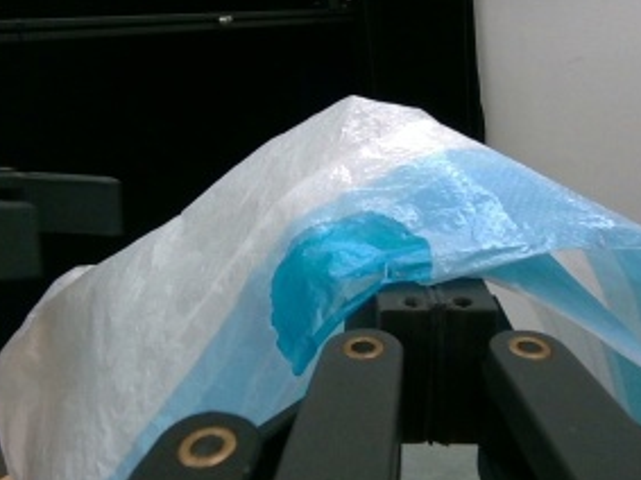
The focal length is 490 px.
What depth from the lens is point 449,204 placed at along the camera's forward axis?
118mm

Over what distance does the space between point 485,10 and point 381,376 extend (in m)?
1.949

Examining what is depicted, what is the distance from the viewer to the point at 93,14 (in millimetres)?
1089

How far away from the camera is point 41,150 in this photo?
108.9 cm

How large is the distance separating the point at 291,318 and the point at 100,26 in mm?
1165

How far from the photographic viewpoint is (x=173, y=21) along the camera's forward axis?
1174mm

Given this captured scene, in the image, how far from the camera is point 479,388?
7.9 cm

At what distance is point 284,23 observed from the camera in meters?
1.360

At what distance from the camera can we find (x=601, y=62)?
152.3cm

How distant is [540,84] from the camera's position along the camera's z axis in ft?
5.509

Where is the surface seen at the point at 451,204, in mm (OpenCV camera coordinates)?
(32, -9, 118)

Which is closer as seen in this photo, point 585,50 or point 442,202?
point 442,202

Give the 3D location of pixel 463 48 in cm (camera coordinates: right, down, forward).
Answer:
(43.5, -58.1, 145.3)

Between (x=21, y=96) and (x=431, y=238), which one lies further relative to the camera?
(x=21, y=96)

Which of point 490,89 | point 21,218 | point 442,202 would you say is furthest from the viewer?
point 490,89
